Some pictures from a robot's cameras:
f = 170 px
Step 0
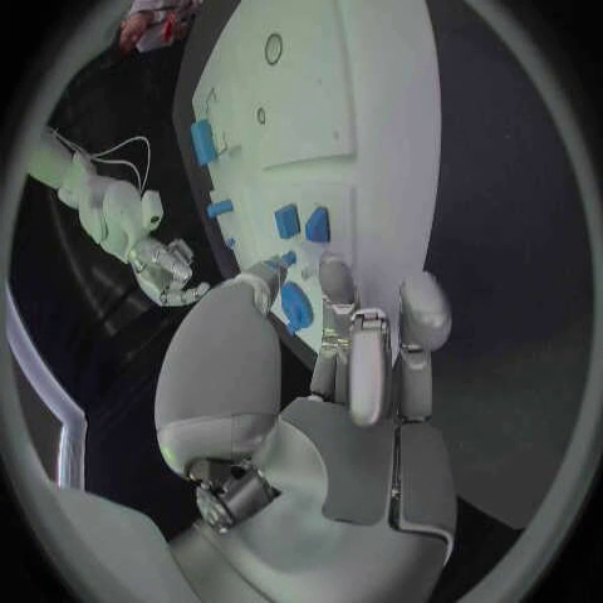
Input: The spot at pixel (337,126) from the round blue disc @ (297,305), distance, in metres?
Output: 0.169
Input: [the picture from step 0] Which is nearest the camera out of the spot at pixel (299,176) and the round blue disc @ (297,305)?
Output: spot at pixel (299,176)
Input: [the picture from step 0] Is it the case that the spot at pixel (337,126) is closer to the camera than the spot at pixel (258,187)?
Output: Yes.
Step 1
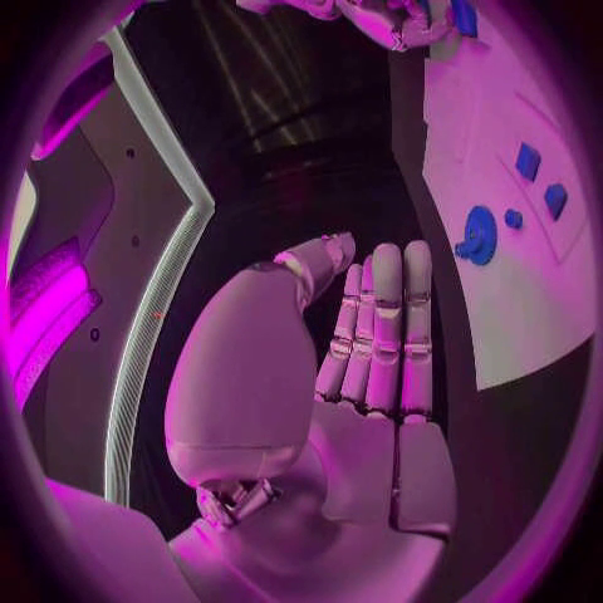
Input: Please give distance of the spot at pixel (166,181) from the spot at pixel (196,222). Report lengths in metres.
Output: 0.403
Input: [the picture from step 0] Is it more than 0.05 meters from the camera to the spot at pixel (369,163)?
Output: Yes.
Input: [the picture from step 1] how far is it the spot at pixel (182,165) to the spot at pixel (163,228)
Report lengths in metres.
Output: 0.458
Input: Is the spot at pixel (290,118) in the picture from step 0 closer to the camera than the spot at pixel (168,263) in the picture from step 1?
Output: Yes.
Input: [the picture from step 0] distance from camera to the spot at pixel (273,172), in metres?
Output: 0.152
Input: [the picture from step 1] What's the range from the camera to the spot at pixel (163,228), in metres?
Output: 1.049
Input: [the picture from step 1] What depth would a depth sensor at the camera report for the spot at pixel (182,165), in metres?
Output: 1.055
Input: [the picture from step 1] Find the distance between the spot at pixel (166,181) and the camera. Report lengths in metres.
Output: 1.008
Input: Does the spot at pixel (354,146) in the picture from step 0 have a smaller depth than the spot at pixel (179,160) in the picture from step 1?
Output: Yes.
